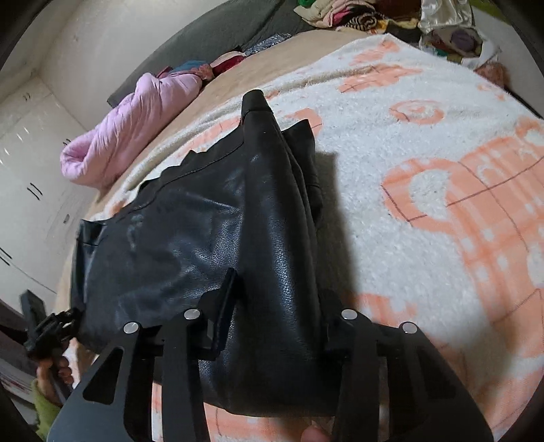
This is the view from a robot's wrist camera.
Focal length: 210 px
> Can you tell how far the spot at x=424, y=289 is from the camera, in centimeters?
Maybe 8.8 centimeters.
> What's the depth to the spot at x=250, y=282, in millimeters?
Roughly 104 millimeters.
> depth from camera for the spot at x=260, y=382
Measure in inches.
Roughly 3.0 inches from the viewpoint.
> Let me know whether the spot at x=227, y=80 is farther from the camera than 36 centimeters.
yes
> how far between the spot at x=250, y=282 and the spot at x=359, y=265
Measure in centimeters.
Roughly 6.7 centimeters in a straight line.
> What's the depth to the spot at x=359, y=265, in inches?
Estimated at 4.7 inches.
